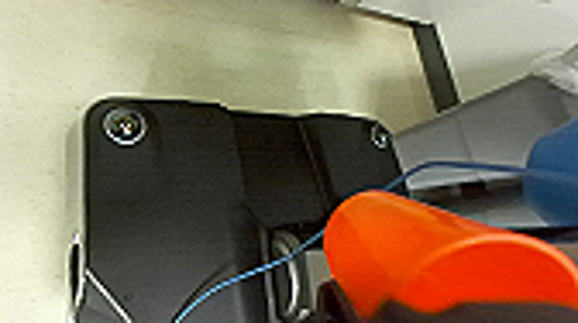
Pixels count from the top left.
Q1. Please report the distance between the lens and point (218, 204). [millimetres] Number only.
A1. 479

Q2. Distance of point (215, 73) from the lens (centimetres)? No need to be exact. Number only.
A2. 90

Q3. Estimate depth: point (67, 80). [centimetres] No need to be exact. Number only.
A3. 70

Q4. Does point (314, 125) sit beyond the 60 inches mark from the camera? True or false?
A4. false

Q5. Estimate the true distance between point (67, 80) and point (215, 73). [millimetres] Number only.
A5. 354

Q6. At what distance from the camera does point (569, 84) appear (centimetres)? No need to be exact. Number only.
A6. 62

